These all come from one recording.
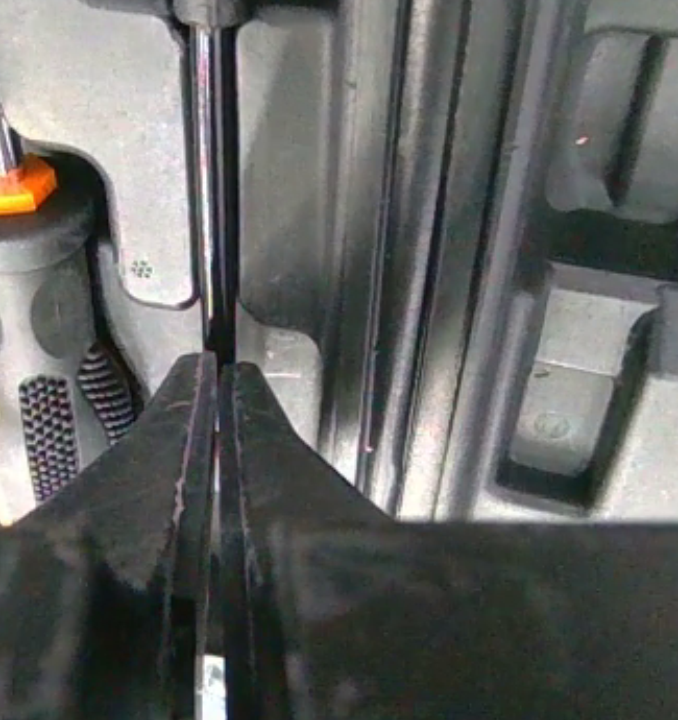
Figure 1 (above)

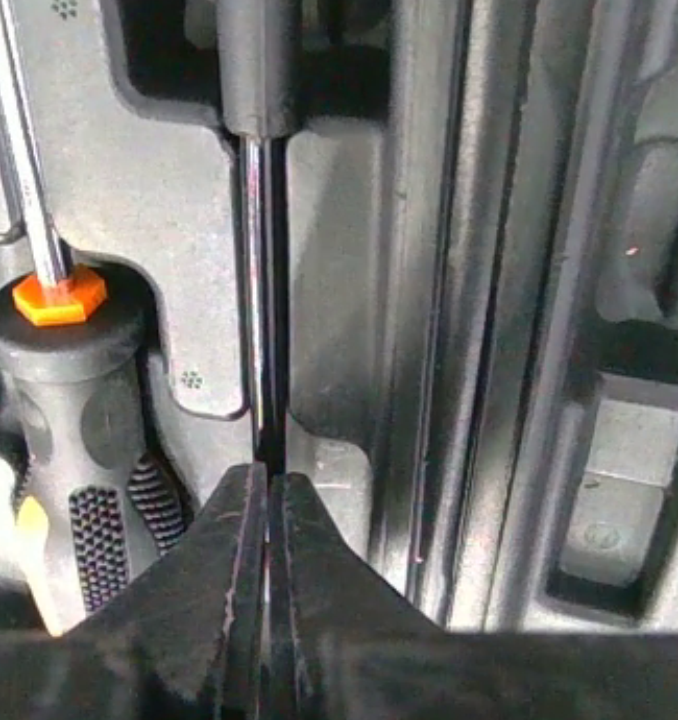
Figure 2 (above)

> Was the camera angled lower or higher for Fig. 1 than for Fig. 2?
lower
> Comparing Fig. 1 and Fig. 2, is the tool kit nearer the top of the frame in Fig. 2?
no
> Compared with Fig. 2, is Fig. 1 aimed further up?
no
